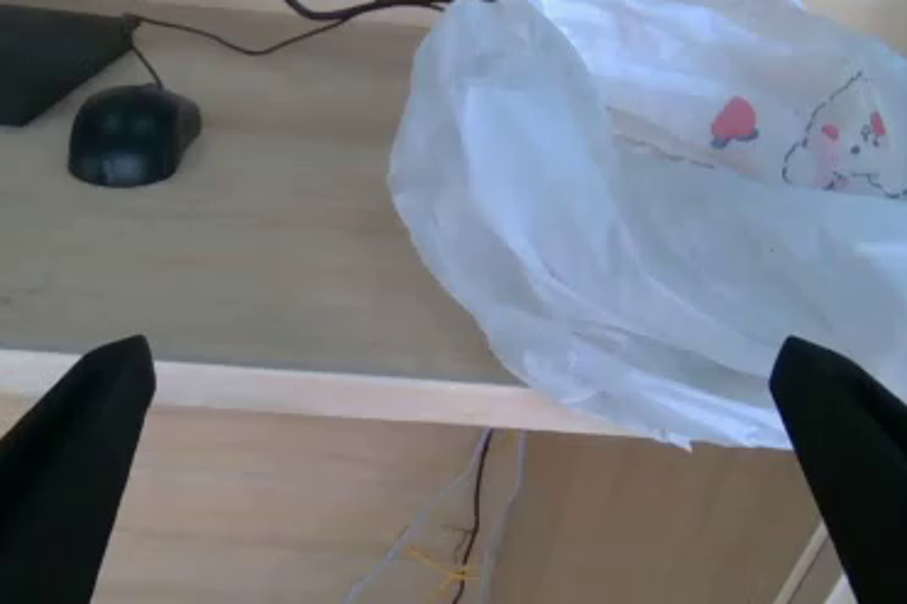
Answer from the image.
Which border of the image, left or right, is farther from the black mouse?
right
If only the right half of the picture were blacked out, would the black mouse be mostly blacked out too?
no
